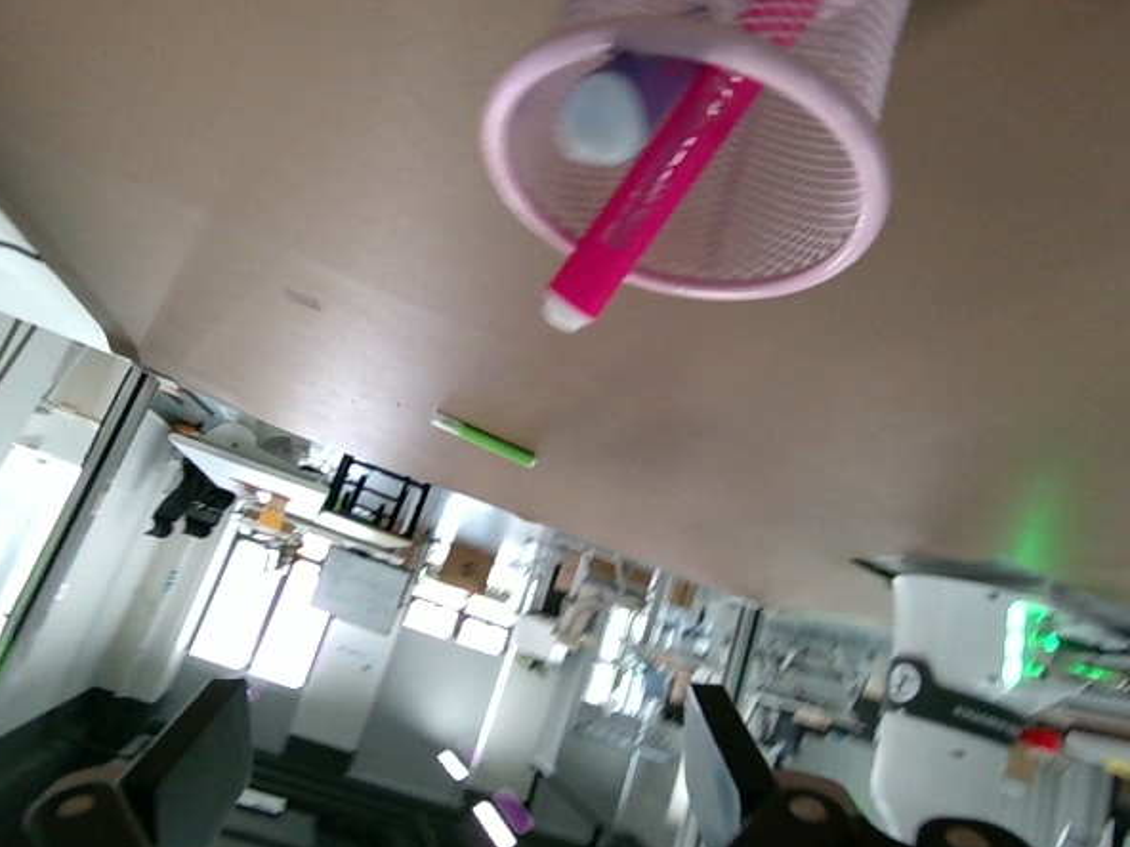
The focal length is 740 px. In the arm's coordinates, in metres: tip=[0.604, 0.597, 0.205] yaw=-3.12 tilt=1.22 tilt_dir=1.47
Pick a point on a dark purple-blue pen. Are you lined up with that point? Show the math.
Dark purple-blue pen: at (606, 113)
Spot straight below the gripper: (602, 283)
Error right in the picture: about -0.009 m
Error up in the picture: about 0.038 m
Picture right, in the arm's axes = (cos(yaw), sin(yaw)) = (cos(-3.12), sin(-3.12)) = (-1.000, -0.022)
Picture up, in the arm's axes = (-sin(yaw), cos(yaw)) = (0.022, -1.000)
Move = error right * picture right + error up * picture up = -0.009 * (-1.000, -0.022) + 0.038 * (0.022, -1.000) = (0.010, -0.038) m
Goal = tip + move = (0.604, 0.597) + (0.010, -0.038) = (0.614, 0.559) m
Length of the move = sqrt(0.010^2 + (-0.038)^2) = 0.039 m
Lined up (within 0.02 m)? 0.039 >= 0.02, so no
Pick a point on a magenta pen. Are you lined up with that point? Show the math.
Magenta pen: at (663, 182)
Spot straight below the gripper: (602, 283)
Error right in the picture: about 0.007 m
Error up in the picture: about 0.018 m
Picture right, in the arm's axes = (cos(yaw), sin(yaw)) = (cos(-3.12), sin(-3.12)) = (-1.000, -0.022)
Picture up, in the arm's axes = (-sin(yaw), cos(yaw)) = (0.022, -1.000)
Move = error right * picture right + error up * picture up = 0.007 * (-1.000, -0.022) + 0.018 * (0.022, -1.000) = (-0.007, -0.018) m
Goal = tip + move = (0.604, 0.597) + (-0.007, -0.018) = (0.597, 0.579) m
Length of the move = sqrt((-0.007)^2 + (-0.018)^2) = 0.019 m
Lined up (within 0.02 m)? 0.019 < 0.02, so yes
